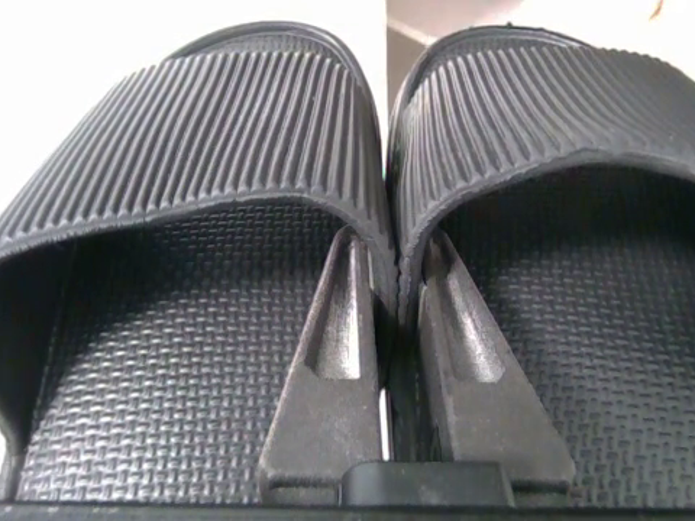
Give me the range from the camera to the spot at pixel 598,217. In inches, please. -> 6.2 inches
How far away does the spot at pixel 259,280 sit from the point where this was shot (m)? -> 0.154 metres
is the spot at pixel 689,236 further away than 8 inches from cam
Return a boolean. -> False
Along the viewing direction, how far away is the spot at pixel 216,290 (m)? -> 0.154 metres
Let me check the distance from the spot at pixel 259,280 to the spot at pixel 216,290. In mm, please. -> 14 millimetres
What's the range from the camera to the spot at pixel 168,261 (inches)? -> 6.3 inches
